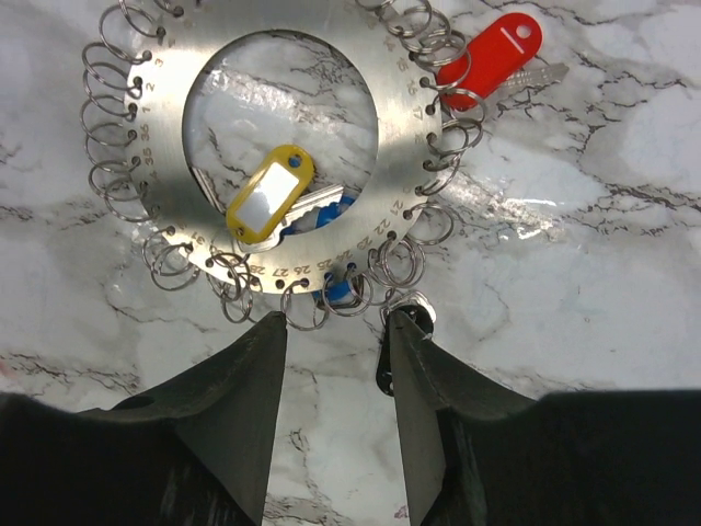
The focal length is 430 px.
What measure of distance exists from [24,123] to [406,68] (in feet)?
0.568

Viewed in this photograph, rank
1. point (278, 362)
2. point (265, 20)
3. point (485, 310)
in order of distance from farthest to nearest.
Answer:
point (485, 310) → point (265, 20) → point (278, 362)

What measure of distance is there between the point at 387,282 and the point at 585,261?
0.093 metres

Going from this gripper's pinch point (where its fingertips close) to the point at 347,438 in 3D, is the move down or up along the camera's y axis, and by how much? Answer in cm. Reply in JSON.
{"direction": "down", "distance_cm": 7.0}

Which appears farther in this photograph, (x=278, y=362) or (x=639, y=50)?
(x=639, y=50)

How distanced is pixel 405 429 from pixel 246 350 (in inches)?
1.76

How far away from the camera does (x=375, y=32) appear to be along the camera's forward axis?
0.177 meters

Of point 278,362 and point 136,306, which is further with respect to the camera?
point 136,306

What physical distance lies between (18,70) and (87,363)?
0.139 metres

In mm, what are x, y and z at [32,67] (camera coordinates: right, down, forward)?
(-142, -88, 188)

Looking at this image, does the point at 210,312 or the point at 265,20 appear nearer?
the point at 265,20

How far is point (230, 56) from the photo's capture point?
0.186m

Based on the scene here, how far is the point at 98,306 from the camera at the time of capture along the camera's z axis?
20.9 centimetres

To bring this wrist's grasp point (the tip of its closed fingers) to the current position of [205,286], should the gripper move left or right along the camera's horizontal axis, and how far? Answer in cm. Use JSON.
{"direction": "left", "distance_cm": 6.5}

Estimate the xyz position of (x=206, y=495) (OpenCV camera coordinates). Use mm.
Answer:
(-24, 38, 71)

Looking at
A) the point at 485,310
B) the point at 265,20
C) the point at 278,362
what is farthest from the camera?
the point at 485,310

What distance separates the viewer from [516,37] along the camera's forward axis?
7.01 inches

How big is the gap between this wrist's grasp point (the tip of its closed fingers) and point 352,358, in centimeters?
6.8

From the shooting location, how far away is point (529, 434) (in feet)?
0.133

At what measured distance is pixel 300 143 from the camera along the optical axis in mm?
192

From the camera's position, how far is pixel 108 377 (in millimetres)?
217

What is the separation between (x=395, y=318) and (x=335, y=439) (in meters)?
0.117

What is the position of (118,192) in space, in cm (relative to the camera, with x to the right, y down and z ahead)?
(-10.9, -3.4, 19.8)

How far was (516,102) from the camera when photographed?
0.187 m

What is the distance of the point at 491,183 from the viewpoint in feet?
0.636

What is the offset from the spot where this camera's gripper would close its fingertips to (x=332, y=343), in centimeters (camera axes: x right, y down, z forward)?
(-0.4, 1.9, 6.1)
